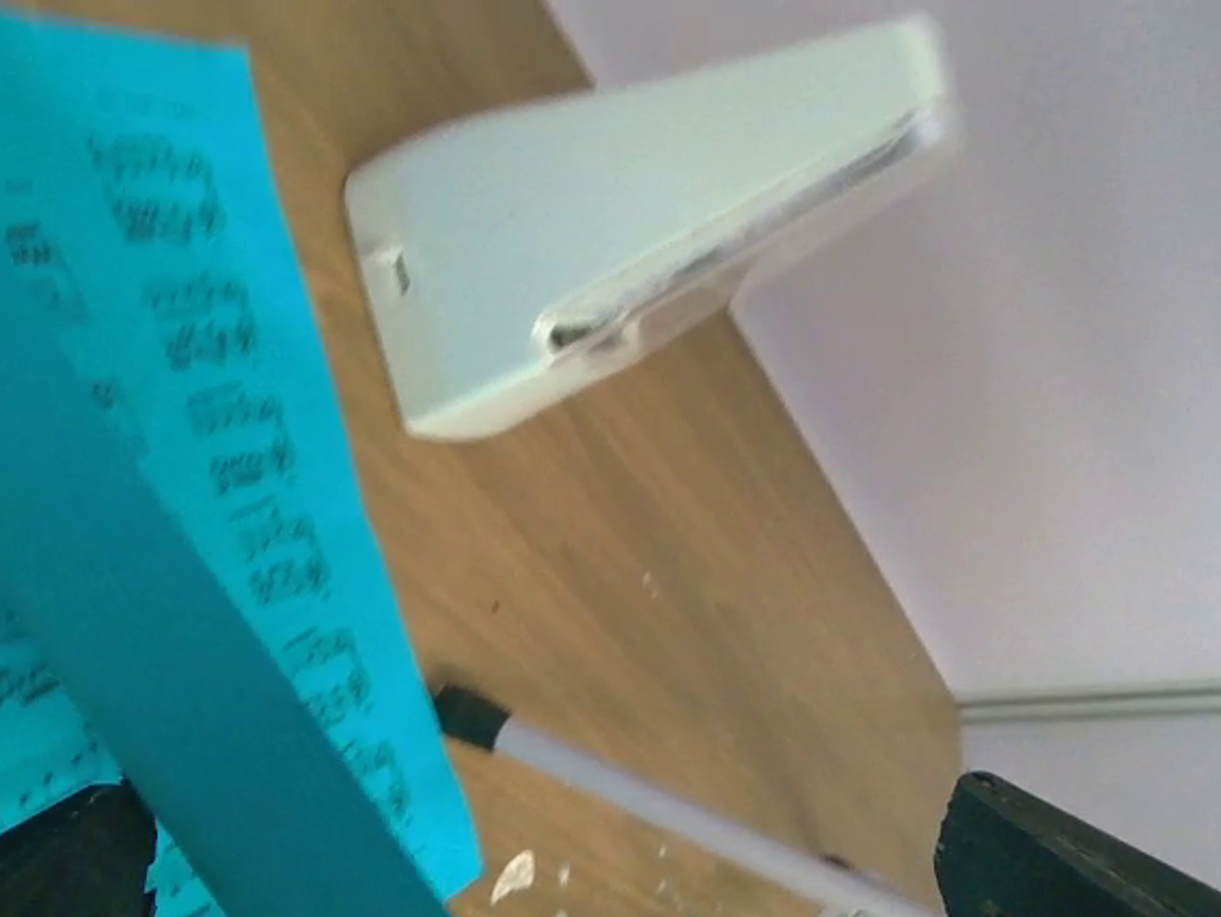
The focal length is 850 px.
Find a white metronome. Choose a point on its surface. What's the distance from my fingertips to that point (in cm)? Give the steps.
Where the fingertips would meet: pixel (540, 830), depth ≈ 9.5 cm
White metronome: pixel (540, 242), depth ≈ 28.1 cm
Forward = object depth − fingertip depth = 28.1 − 9.5 = 18.6 cm
Right of the fingertips ≈ 0.1 cm
Down from the fingertips ≈ -12.9 cm
Distance = √(forward² + right² + down²) = √(18.6² + 0.1² + (-12.9)²) = 22.6 cm
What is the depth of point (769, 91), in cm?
24.1
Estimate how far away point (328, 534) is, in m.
0.284
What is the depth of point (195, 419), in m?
0.252
